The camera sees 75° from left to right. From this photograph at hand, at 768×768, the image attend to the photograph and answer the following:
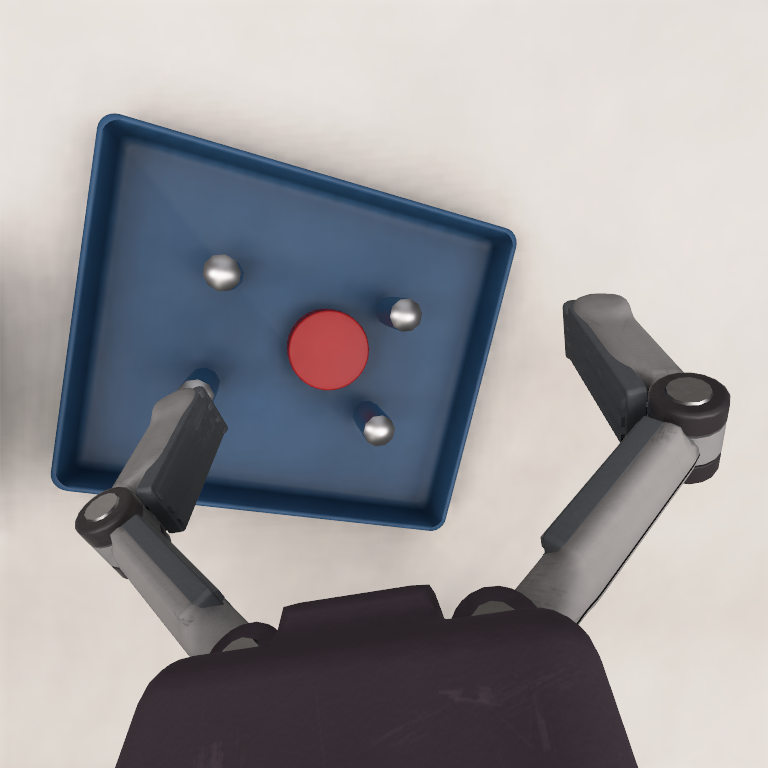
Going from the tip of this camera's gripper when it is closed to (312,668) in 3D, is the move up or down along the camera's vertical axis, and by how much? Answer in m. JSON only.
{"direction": "down", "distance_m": 0.035}

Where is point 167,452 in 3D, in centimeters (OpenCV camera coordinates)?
(-4.8, 1.5, 11.2)

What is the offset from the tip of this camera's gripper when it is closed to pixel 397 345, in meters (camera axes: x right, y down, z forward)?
(0.008, -0.018, 0.154)

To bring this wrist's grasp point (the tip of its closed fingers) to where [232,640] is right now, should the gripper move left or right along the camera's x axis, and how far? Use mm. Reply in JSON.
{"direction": "left", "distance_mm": 20}

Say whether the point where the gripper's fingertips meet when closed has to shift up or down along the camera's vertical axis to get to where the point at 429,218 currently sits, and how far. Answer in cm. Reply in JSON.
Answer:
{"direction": "up", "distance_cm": 8.3}

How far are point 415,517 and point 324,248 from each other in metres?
0.159

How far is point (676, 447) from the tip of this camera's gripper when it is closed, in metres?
0.070

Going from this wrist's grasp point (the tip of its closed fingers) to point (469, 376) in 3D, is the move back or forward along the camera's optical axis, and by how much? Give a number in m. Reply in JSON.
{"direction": "forward", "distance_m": 0.152}

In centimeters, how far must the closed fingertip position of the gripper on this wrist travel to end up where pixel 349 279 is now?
15.1

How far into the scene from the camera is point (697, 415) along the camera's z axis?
0.080m

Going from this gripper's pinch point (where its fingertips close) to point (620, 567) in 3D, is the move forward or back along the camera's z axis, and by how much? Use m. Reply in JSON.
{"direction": "back", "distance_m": 0.057}

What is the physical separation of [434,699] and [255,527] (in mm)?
257

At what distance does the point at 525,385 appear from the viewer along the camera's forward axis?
1.019 ft

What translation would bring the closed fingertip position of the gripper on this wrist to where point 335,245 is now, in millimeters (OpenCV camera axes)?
(-25, -69, 136)

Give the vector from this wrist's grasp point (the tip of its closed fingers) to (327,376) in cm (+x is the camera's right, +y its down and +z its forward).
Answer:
(-2.9, 0.0, 13.1)

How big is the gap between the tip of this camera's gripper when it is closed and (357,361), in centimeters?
13.4

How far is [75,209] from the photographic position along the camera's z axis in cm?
23.7

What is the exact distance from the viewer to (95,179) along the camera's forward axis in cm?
21.3

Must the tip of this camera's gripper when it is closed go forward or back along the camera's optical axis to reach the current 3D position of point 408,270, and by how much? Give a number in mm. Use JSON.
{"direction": "forward", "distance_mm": 147}

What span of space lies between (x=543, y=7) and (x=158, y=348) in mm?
272
